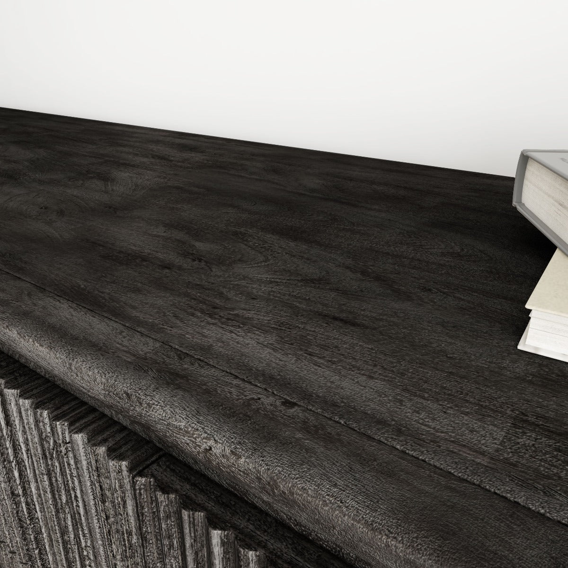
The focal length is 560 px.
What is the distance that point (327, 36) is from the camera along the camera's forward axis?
88 cm

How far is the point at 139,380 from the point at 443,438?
20cm

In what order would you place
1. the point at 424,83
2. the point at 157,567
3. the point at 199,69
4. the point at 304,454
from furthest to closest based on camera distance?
1. the point at 199,69
2. the point at 424,83
3. the point at 157,567
4. the point at 304,454

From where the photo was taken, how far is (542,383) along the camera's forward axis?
0.36 meters

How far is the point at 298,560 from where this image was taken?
1.09ft

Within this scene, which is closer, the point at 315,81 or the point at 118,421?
the point at 118,421

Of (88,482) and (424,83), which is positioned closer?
(88,482)

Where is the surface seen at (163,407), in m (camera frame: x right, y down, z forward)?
(-0.08, 0.08, 0.36)

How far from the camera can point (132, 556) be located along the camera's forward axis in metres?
0.43

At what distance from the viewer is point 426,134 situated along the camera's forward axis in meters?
0.85

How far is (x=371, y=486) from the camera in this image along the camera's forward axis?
0.29 m

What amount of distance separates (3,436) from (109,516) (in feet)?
0.51

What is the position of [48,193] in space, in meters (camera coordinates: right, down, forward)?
(-0.31, -0.12, 0.74)

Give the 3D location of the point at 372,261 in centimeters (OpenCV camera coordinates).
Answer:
(8, -2, 54)

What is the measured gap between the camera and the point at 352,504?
0.93 ft

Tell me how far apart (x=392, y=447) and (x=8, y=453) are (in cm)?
39

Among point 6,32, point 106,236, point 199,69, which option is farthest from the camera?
point 6,32

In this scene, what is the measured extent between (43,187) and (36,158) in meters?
0.18

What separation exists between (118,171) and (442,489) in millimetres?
695

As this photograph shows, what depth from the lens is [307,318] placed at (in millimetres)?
440

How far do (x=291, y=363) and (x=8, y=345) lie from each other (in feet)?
0.81

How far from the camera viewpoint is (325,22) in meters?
0.88

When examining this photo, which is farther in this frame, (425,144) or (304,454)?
(425,144)
